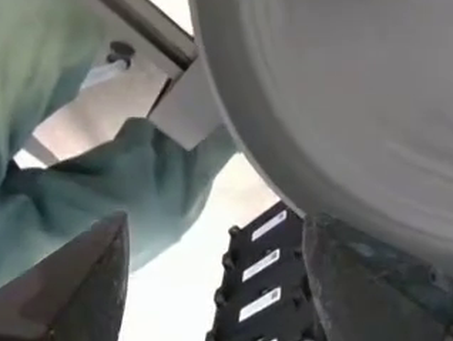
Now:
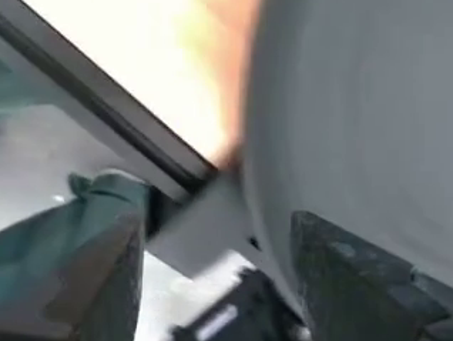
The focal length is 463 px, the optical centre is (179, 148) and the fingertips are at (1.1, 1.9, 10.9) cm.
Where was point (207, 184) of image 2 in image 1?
[193, 61]
